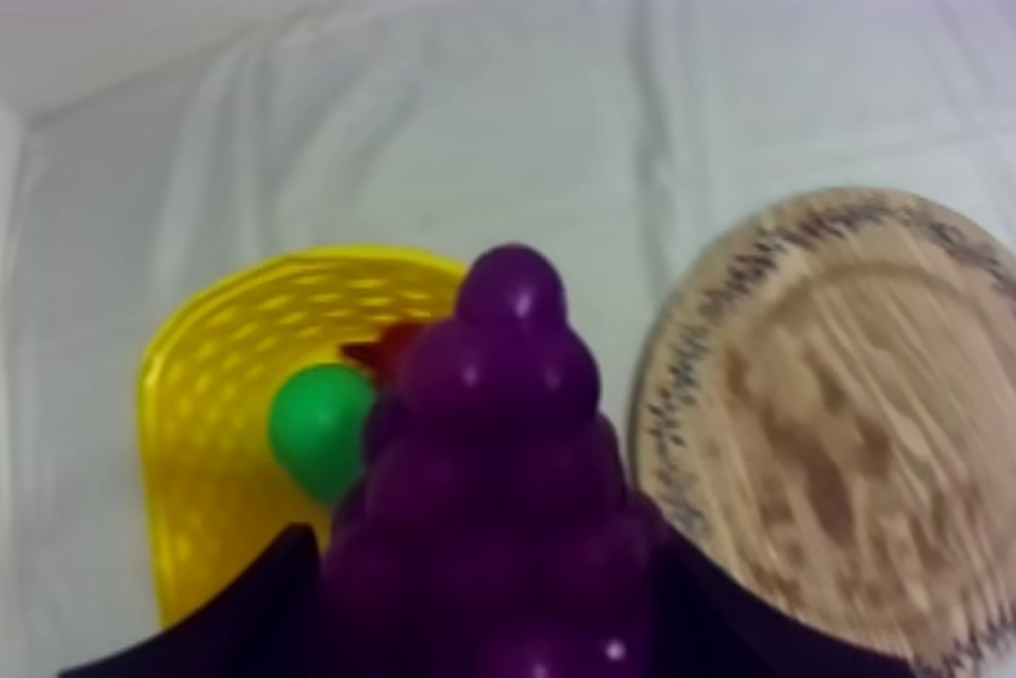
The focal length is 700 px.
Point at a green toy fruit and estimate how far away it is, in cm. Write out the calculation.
Pixel: (317, 424)
Edge pixels: (304, 490), (329, 364)
Size in the image = sqrt((329 - 304)^2 + (490 - 364)^2) = 128 px
Real size: about 7.3 cm
Depth = focal length * real size / size in the image = 700 * 7.3 / 128 = 39.9 cm
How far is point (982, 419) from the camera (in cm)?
35.5
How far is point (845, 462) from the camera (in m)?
0.373
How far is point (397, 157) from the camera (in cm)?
46.9
